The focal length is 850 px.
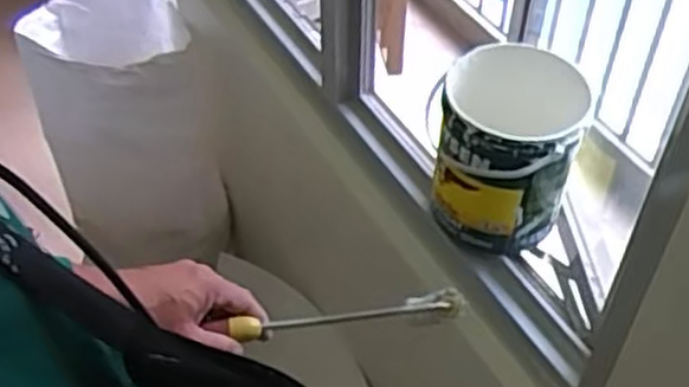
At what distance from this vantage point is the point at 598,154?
2.497 metres

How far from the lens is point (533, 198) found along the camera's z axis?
1.014 meters

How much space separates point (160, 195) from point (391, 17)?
4.099 feet

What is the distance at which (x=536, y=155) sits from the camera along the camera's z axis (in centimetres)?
93.1

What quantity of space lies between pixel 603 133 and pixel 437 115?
1.636m

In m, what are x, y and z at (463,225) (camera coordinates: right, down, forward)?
(0.148, 0.040, 1.060)

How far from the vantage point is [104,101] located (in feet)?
5.645

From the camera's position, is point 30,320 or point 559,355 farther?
point 559,355

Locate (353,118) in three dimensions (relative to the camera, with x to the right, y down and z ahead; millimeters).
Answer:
(13, -112, 1278)

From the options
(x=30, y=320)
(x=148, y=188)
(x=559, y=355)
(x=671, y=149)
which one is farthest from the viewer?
(x=148, y=188)

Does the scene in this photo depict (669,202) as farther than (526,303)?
No

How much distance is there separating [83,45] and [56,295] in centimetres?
169.0

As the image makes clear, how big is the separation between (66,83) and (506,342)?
42.79 inches

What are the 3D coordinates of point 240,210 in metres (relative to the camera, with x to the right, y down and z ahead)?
(-0.234, 0.037, 1.926)

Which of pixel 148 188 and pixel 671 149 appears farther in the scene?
pixel 148 188

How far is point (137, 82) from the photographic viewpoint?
65.97 inches

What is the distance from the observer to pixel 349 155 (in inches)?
51.07

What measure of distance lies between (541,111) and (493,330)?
0.275 metres

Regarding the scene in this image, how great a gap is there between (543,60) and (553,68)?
1.5cm

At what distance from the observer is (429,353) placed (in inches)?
42.81

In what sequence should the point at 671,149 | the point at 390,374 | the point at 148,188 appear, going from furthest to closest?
the point at 148,188
the point at 390,374
the point at 671,149

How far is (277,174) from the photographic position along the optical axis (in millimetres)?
1774

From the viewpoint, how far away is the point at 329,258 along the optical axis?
1882 millimetres
